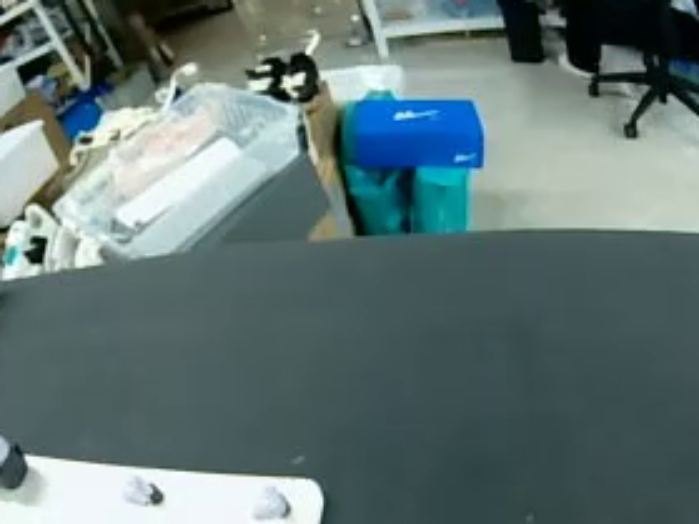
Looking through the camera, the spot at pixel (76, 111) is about 293.4 cm away.
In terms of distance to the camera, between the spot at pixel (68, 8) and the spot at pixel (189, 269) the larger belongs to the spot at pixel (68, 8).
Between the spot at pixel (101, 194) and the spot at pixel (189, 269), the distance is 64.8 cm.
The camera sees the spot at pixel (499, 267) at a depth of 38.4 cm.
